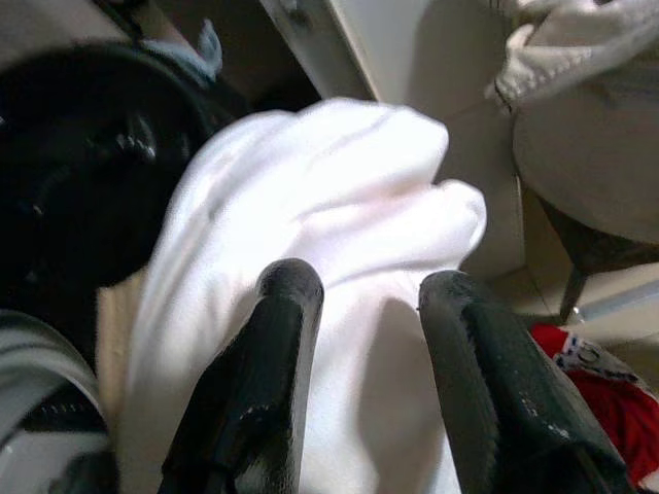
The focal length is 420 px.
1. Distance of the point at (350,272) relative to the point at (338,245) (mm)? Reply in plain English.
The straight-line distance between the point at (338,245) and the point at (350,272) is 11 millimetres.
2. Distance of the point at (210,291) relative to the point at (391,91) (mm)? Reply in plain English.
The straight-line distance between the point at (391,91) and the point at (210,291) is 319 millimetres.
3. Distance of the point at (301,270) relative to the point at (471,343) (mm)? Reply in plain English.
The straight-line distance between the point at (471,343) and the point at (301,270) is 42 millimetres.
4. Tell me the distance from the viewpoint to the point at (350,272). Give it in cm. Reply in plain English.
In this image, the depth of the point at (350,272) is roughly 12.5 centimetres.
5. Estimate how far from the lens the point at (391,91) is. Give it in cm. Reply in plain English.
In camera coordinates, the point at (391,91) has a depth of 38.8 centimetres.
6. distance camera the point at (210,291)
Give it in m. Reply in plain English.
Seen from the camera, the point at (210,291) lies at a depth of 0.126 metres.
